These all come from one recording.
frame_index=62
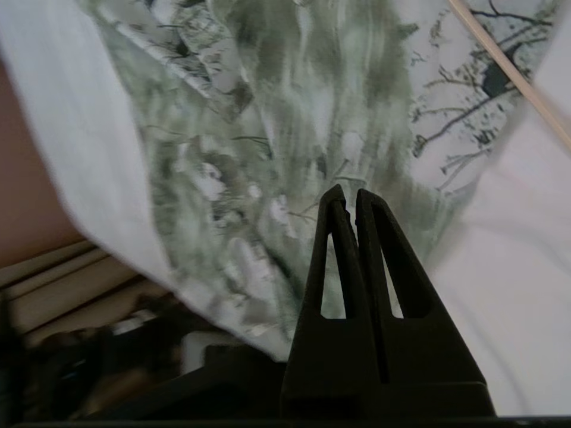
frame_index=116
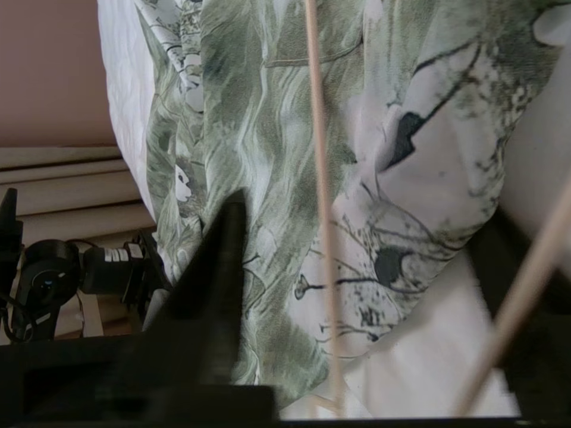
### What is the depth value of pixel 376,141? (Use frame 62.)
20.7 cm

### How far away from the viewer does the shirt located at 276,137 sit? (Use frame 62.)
25.3 cm

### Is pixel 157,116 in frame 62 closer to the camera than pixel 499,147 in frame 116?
No

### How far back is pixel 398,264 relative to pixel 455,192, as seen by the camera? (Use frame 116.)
2.2 cm

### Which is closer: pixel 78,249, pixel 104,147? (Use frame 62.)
Pixel 104,147

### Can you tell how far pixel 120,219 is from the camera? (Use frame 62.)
69.6 cm

